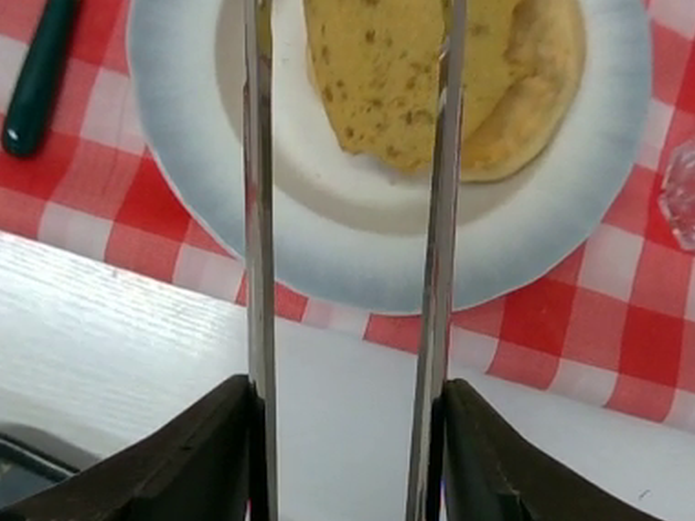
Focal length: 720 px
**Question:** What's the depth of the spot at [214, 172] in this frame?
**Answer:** The range from the camera to the spot at [214, 172] is 11.1 in.

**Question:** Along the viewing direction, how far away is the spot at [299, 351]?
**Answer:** The depth of the spot at [299, 351] is 12.6 in.

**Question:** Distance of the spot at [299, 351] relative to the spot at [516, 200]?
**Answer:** In the real scene, the spot at [516, 200] and the spot at [299, 351] are separated by 4.5 in, point to point.

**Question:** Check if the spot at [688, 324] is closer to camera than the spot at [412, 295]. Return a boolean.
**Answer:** False

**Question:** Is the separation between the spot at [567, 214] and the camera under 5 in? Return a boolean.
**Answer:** False

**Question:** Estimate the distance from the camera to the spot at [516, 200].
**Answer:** Along the camera's viewing axis, the spot at [516, 200] is 11.7 in out.

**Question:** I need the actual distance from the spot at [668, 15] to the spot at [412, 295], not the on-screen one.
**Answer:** As the crow flies, the spot at [668, 15] to the spot at [412, 295] is 7.4 in.

